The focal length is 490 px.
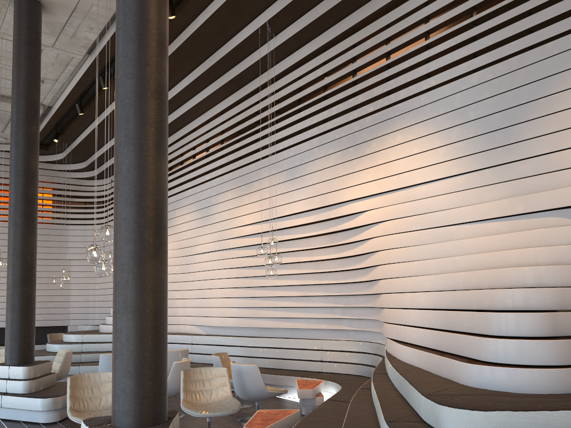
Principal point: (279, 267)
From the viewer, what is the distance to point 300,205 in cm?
741

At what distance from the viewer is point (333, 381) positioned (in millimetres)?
7151

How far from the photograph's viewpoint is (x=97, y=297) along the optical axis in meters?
14.7

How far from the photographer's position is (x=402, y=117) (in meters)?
5.93

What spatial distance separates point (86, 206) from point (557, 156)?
13.5 metres

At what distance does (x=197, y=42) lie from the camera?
8016mm

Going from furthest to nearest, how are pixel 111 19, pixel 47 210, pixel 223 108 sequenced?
pixel 47 210, pixel 223 108, pixel 111 19

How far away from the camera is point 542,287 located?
417cm

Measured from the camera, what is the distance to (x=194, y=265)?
33.0 feet

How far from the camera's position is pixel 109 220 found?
47.1ft

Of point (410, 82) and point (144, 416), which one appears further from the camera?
point (410, 82)

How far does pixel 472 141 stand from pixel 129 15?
3567 millimetres

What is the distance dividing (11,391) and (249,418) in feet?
10.5

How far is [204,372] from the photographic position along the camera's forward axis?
5.88 metres

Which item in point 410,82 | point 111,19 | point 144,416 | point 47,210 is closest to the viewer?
point 144,416

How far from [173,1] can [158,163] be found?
17.1 ft

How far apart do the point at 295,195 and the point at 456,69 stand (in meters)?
2.94

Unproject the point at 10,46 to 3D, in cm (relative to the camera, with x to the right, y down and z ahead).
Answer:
(-480, -394, 877)

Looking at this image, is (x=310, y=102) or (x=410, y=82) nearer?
(x=410, y=82)

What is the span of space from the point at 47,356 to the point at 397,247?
285 inches

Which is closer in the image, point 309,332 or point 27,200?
point 27,200

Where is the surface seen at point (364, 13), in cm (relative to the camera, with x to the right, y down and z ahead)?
(111, -332, 643)

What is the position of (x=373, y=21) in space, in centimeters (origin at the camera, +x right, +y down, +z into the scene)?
(125, -326, 652)
